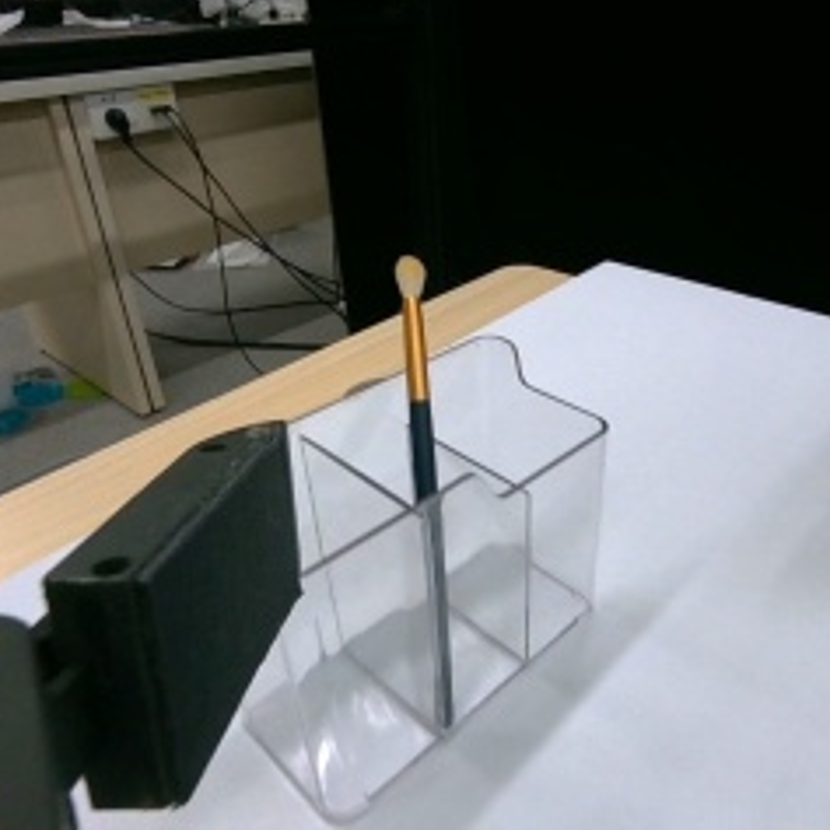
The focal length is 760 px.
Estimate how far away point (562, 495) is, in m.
0.255
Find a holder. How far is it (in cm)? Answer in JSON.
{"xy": [393, 653], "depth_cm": 21.8}
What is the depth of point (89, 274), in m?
1.487
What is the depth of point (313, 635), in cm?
19.2
